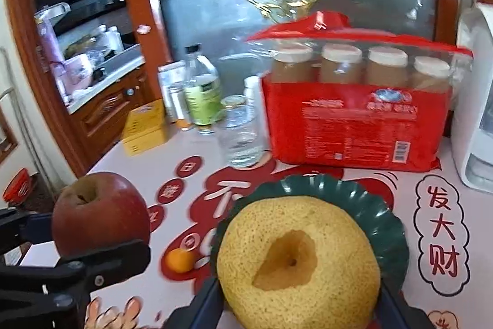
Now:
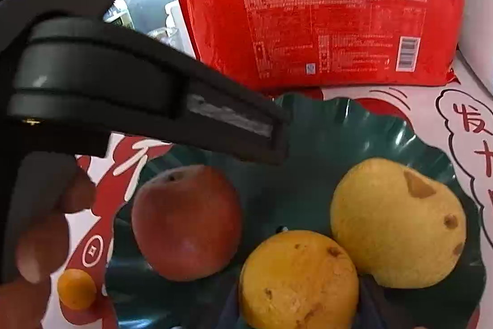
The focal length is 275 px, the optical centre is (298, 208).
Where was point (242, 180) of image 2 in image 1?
hidden
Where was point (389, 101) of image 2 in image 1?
[384, 182]
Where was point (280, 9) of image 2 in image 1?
[323, 120]
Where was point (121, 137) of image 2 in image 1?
[212, 175]
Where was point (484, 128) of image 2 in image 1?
[445, 204]
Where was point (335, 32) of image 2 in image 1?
[355, 137]
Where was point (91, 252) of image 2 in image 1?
[188, 242]
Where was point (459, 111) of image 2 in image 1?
[431, 192]
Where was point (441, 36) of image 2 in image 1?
[424, 141]
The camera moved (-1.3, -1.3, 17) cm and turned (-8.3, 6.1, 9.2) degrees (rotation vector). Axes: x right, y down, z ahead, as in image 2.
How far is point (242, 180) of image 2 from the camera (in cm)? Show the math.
Same point in image 1: hidden, so can't triangulate
Estimated depth ~ 19.3 cm
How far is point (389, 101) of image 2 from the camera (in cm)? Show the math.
Same point in image 1: (384, 182)
Lens distortion: too large to triangulate
Estimated depth ~ 25.2 cm
